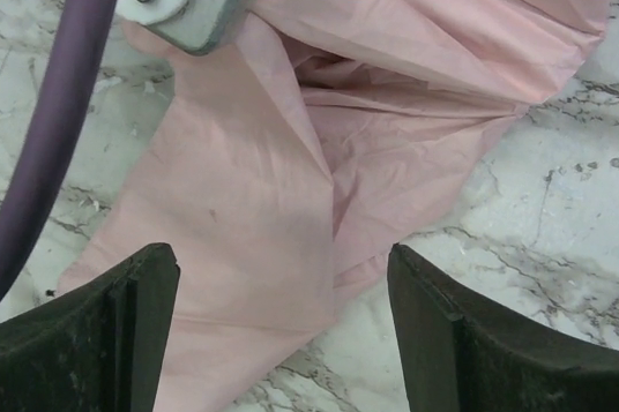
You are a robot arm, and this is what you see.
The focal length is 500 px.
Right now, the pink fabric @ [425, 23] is 9.9 centimetres from the gripper tips.
